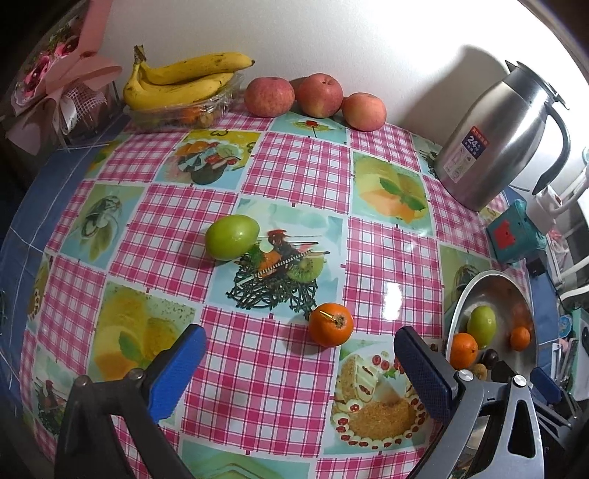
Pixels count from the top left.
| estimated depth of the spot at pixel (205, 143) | 26.5 cm |
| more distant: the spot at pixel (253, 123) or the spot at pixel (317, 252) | The spot at pixel (253, 123) |
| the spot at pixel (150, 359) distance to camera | 15.9 cm |
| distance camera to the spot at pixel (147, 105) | 22.2 cm |
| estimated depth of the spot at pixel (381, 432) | 15.7 cm |
